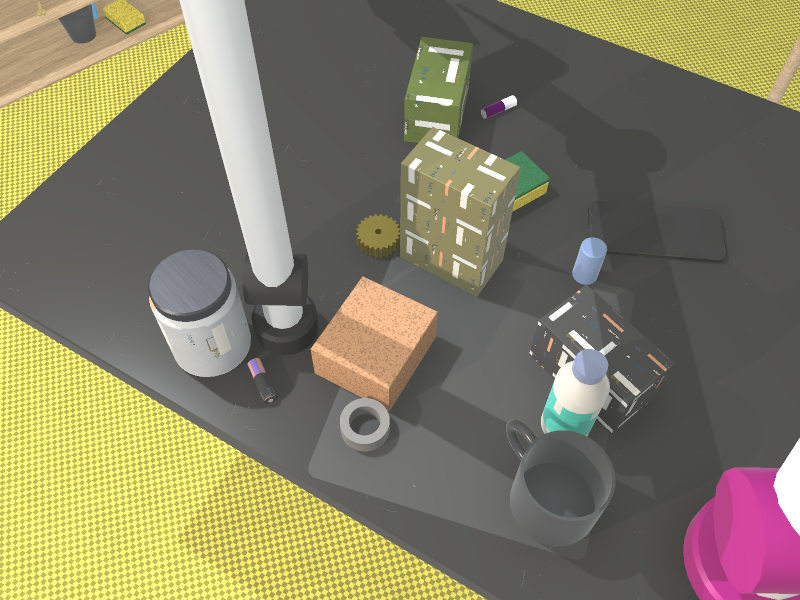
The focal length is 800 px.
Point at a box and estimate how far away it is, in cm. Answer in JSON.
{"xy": [610, 337], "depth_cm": 79.9}
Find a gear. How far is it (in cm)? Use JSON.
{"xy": [378, 236], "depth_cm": 93.7}
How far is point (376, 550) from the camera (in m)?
1.391
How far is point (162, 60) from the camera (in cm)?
207.5
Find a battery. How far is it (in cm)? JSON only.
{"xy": [262, 380], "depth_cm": 83.7}
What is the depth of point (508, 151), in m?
1.036
